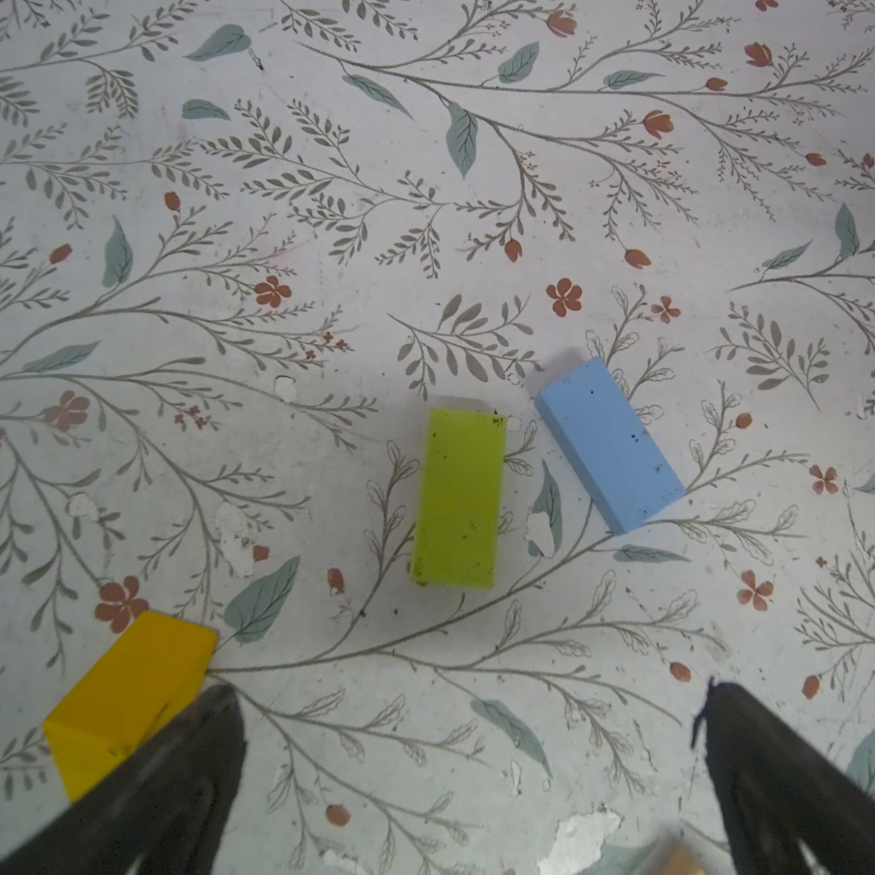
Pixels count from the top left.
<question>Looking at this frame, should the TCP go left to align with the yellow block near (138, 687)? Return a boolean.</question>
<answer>true</answer>
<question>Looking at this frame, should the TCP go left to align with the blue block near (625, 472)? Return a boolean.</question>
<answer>false</answer>
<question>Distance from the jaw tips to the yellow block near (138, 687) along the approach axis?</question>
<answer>5 cm.</answer>
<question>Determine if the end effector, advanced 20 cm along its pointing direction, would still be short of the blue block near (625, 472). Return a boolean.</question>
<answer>false</answer>
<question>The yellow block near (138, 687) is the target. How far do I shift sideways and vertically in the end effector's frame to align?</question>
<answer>Move 11 cm left and 5 cm down.</answer>
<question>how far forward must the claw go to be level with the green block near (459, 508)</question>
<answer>Still 9 cm.</answer>
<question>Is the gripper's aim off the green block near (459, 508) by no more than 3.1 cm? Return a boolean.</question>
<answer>true</answer>
